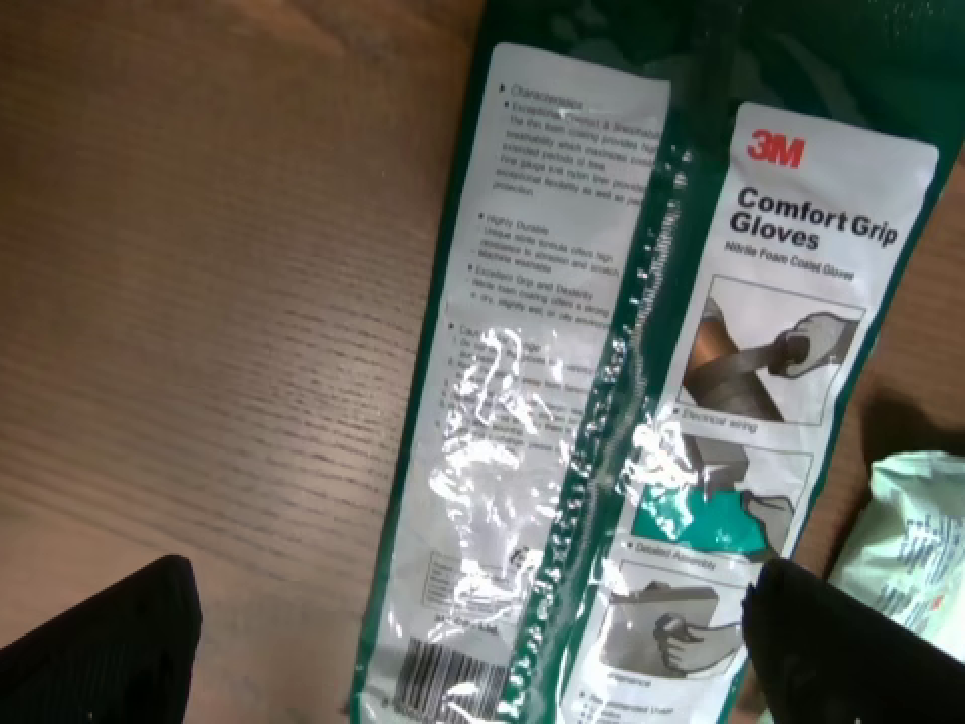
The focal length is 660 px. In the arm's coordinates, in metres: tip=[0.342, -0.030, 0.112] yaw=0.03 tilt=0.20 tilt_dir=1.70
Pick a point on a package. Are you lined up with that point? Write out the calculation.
Package: pixel (710, 143)
Going straight down, the gripper lands at: (471, 383)
Gap right in the picture ≈ 0.064 m
Gap up in the picture ≈ 0.070 m
Picture right, in the arm's axes = (cos(yaw), sin(yaw)) = (cos(0.03), sin(0.03)) = (1.000, 0.030)
Picture up, in the arm's axes = (-sin(yaw), cos(yaw)) = (-0.030, 1.000)
Move = gap right * picture right + gap up * picture up = 0.064 * (1.000, 0.030) + 0.070 * (-0.030, 1.000) = (0.062, 0.072) m
Goal = tip + move = (0.342, -0.030) + (0.062, 0.072) = (0.404, 0.042) m
Length of the move = sqrt(0.062^2 + 0.072^2) = 0.095 m
Lined up (within 0.02 m)? 0.095 >= 0.02, so no
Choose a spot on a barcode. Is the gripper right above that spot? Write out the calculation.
Barcode: pixel (447, 684)
Going straight down, the gripper lands at: (471, 383)
Gap right in the picture ≈ -0.006 m
Gap up in the picture ≈ -0.111 m
Picture right, in the arm's axes = (cos(yaw), sin(yaw)) = (cos(0.03), sin(0.03)) = (1.000, 0.030)
Picture up, in the arm's axes = (-sin(yaw), cos(yaw)) = (-0.030, 1.000)
Move = gap right * picture right + gap up * picture up = -0.006 * (1.000, 0.030) + (-0.111) * (-0.030, 1.000) = (-0.003, -0.111) m
Goal = tip + move = (0.342, -0.030) + (-0.003, -0.111) = (0.339, -0.141) m
Length of the move = sqrt((-0.003)^2 + (-0.111)^2) = 0.111 m
Lined up (within 0.02 m)? 0.111 >= 0.02, so no
